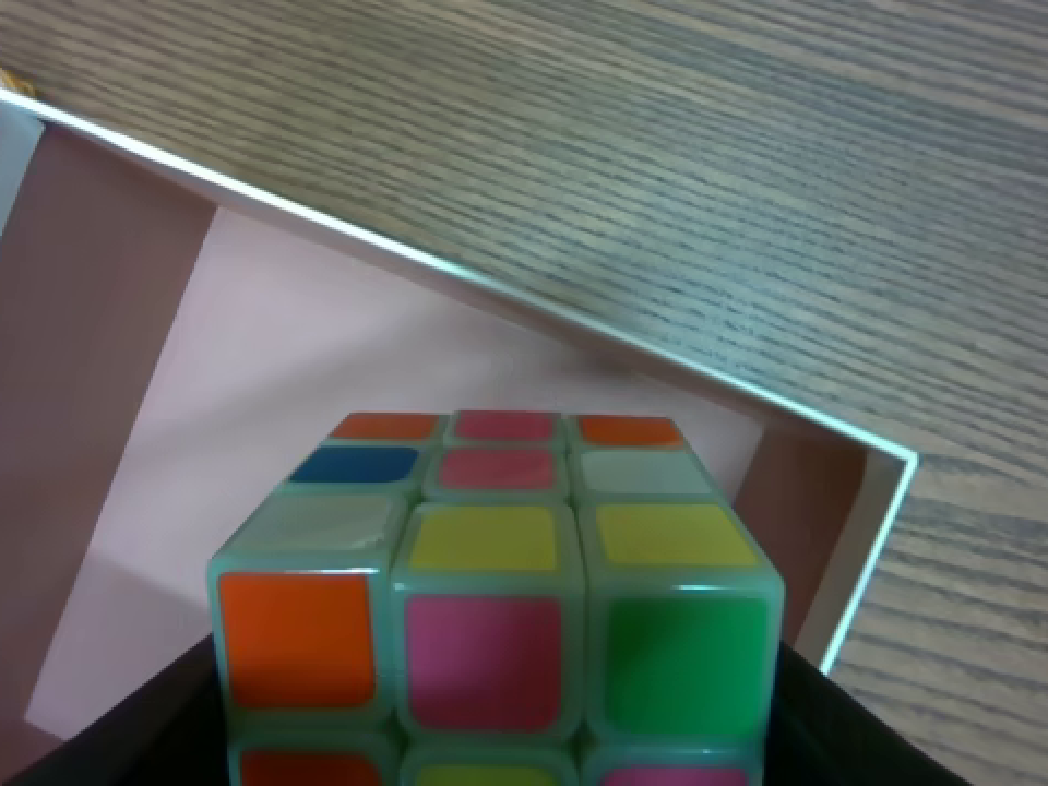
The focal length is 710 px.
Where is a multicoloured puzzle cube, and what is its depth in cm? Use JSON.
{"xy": [494, 579], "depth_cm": 6.7}
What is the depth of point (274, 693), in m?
0.071
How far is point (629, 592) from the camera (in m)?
0.066
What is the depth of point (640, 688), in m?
0.068
